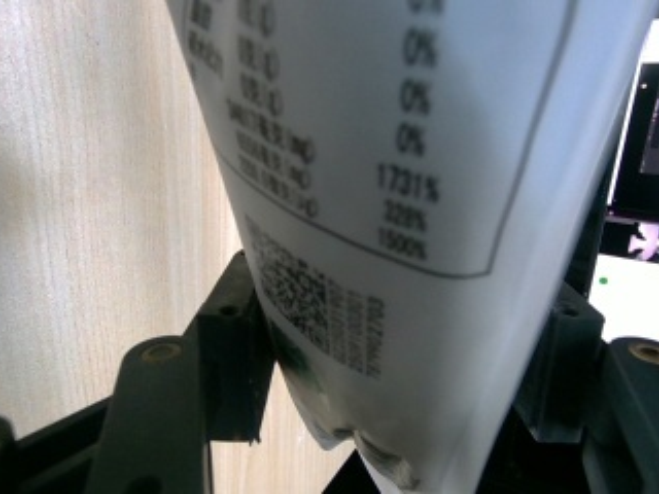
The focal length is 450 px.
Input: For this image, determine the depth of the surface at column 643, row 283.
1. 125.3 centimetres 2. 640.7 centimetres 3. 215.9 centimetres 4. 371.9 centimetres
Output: 1.
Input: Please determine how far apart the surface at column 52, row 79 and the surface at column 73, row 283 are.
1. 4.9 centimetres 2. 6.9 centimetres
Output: 2.
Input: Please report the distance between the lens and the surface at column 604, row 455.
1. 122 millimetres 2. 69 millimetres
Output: 2.
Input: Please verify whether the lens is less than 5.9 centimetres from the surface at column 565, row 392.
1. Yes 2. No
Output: 2.
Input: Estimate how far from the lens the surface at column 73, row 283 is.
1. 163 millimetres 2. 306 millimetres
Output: 1.
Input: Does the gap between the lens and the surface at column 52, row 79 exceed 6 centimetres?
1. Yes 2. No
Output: 1.
